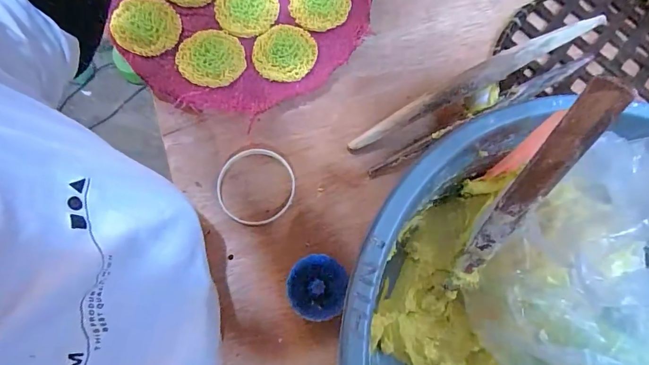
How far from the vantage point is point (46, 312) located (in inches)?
8.11

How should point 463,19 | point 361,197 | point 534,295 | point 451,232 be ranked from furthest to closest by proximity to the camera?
point 463,19 > point 361,197 > point 451,232 > point 534,295

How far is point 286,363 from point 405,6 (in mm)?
481

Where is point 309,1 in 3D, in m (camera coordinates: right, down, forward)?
(-0.020, -0.237, 0.483)

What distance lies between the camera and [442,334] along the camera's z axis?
1.259ft

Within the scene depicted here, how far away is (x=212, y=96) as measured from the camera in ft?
1.476

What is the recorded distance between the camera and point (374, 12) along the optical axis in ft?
1.660

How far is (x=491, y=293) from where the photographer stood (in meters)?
0.347

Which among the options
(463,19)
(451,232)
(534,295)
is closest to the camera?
(534,295)

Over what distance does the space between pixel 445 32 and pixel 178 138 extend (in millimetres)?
377

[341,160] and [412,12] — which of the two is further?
[412,12]

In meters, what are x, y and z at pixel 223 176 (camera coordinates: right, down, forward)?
(-0.120, -0.007, 0.434)

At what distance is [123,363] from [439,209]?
1.114 ft

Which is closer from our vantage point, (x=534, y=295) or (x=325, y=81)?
(x=534, y=295)

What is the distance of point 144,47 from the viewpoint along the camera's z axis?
0.447m

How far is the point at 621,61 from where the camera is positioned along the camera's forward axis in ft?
1.713

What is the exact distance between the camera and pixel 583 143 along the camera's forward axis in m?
0.224

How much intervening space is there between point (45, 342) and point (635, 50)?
2.368 ft

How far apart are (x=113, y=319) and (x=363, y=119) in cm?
34.2

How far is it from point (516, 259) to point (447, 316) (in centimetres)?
10.5

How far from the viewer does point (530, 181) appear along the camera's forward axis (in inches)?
10.16

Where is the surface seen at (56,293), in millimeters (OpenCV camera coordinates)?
(-156, 64, 214)

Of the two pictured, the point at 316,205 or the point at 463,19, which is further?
the point at 463,19
